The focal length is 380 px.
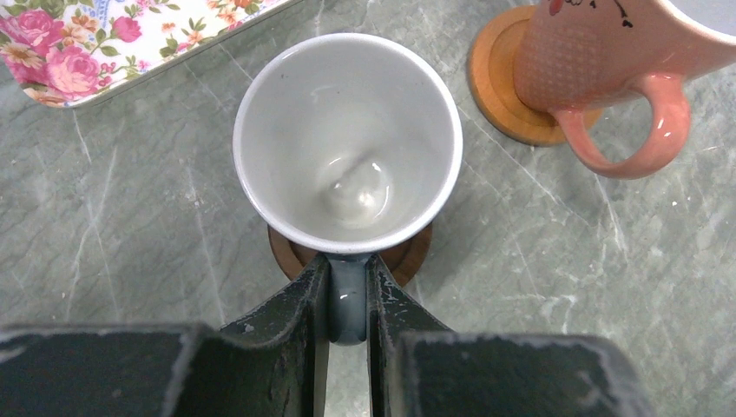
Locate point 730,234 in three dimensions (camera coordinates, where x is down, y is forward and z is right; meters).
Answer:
(0.015, 0.236, 0.231)

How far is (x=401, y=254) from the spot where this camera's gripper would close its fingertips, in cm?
6.2

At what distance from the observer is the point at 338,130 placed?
0.508ft

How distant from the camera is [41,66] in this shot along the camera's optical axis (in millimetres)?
200

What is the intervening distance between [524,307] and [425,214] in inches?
5.54

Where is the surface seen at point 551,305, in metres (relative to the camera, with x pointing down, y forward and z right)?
(0.055, 0.218, 0.108)

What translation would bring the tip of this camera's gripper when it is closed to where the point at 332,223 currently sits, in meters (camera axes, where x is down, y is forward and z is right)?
(-0.012, 0.018, -0.009)

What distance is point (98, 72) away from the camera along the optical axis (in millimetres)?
205

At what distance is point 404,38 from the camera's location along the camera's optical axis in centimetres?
23.0

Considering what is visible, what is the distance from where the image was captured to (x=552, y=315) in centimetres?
21.8

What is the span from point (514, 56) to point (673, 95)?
4.02 inches

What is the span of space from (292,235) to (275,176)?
0.106ft

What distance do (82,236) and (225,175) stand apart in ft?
0.26

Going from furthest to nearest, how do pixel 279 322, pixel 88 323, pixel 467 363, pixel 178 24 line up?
pixel 178 24 > pixel 88 323 > pixel 279 322 > pixel 467 363

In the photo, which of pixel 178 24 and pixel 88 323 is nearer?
pixel 88 323

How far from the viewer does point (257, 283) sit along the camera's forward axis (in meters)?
0.20

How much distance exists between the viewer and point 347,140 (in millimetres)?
161

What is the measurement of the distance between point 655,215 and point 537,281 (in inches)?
3.58

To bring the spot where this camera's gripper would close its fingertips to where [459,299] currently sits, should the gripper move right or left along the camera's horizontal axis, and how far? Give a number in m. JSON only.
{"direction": "right", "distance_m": 0.059}

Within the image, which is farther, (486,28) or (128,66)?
(486,28)

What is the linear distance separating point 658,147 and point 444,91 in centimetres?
9.2

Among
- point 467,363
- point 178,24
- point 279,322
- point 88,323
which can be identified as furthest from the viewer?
point 178,24

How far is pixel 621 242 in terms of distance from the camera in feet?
0.75

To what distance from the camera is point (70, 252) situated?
195 mm

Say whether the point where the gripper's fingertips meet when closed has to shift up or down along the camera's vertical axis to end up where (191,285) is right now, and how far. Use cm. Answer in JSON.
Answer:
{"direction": "down", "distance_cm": 2.2}

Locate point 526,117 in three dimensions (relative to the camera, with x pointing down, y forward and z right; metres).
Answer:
(-0.056, 0.225, 0.096)
